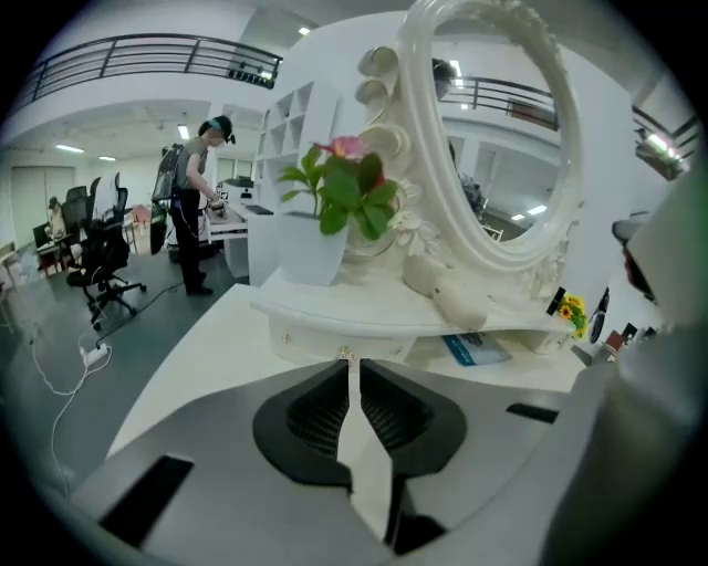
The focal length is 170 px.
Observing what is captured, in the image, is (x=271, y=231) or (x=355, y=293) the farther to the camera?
(x=271, y=231)

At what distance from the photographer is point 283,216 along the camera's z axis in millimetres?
138

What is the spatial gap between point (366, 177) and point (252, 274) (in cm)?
137.0

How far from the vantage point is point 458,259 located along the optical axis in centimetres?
26.2

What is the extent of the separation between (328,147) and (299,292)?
0.145 meters

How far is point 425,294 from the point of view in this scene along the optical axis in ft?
0.694

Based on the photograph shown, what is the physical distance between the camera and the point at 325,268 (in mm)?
168

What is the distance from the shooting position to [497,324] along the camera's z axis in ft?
0.631

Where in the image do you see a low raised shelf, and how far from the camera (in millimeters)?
[365, 315], 156 millimeters

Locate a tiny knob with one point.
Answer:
[344,355]

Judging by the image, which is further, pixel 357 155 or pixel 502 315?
pixel 502 315

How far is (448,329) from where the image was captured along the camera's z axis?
0.163 m

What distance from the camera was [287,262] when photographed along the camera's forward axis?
6.39 inches

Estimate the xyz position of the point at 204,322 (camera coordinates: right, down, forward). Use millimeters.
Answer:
(-230, 63, 203)

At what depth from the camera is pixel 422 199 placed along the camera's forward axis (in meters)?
0.218

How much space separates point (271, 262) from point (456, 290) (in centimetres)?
136.9

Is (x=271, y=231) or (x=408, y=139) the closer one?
(x=408, y=139)

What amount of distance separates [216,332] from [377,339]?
226mm

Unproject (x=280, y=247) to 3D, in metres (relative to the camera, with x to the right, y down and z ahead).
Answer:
(-0.071, -0.033, 0.152)
